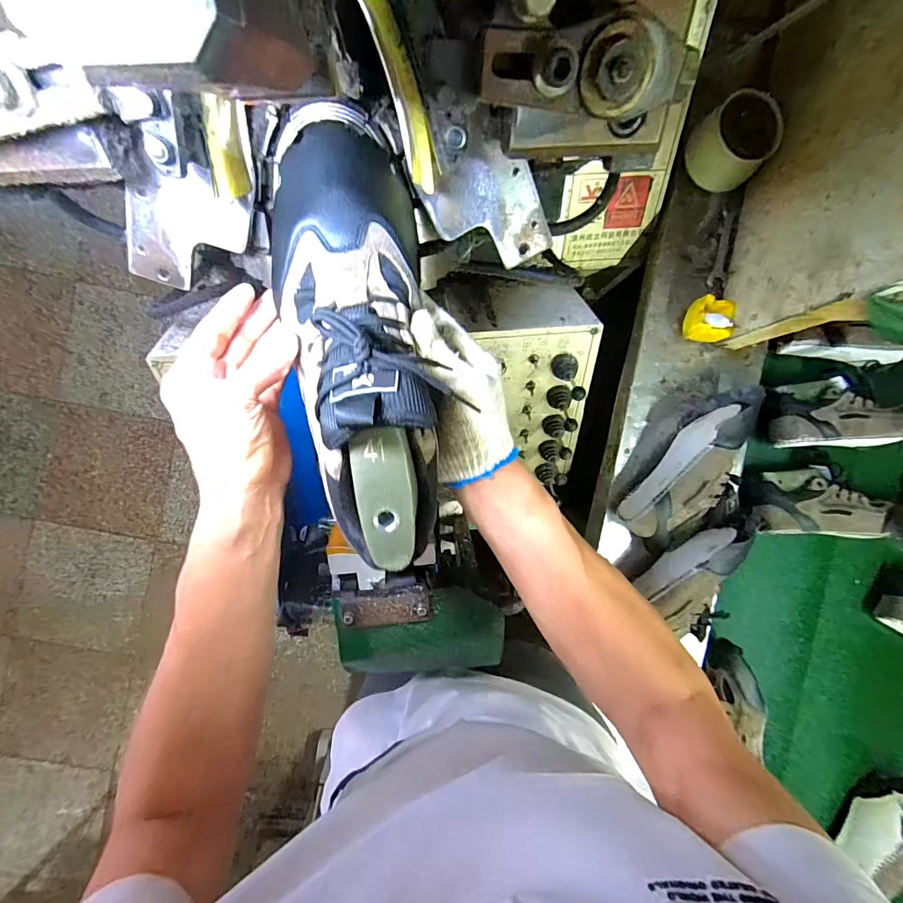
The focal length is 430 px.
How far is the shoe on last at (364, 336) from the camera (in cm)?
28.5
